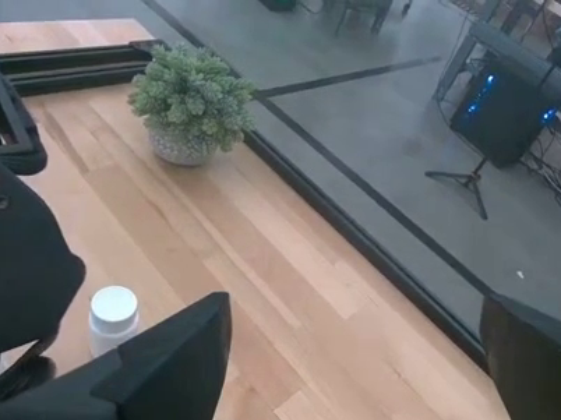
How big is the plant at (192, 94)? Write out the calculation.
Physical size ≈ 13.6 cm
Edges: (145, 74), (252, 121)
Size in pixels = sqrt((252 - 145)^2 + (121 - 74)^2) = 117 px
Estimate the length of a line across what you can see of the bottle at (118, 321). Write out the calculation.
Physical size ≈ 3.8 cm
Edges: (90, 321), (138, 321)
Size in pixels = 138 - 90 = 48 px
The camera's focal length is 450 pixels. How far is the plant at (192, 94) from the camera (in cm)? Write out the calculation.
Depth = focal length * physical size / size in pixels = 450 * 13.6 / 117 = 52.3 cm
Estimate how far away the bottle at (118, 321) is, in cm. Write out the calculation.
Depth = focal length * physical size / size in pixels = 450 * 3.8 / 48 = 35.6 cm
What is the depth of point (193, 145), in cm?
55.5
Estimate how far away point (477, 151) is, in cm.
281.4
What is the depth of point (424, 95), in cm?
313.6
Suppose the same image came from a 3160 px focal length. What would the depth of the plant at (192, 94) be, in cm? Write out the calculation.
Depth = focal length * physical size / size in pixels = 3160 * 13.6 / 117 = 367.3 cm
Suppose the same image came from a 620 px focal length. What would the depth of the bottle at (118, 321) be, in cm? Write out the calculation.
Depth = focal length * physical size / size in pixels = 620 * 3.8 / 48 = 49.1 cm
